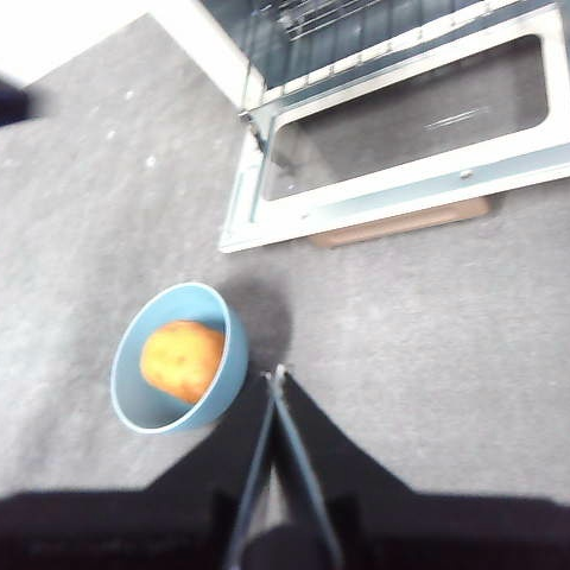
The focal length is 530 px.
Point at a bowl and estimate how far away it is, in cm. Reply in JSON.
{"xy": [146, 409], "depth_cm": 42.3}
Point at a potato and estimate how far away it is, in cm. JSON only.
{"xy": [181, 356], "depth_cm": 39.7}
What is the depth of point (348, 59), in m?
0.457
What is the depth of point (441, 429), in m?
0.327
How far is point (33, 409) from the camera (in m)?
0.565
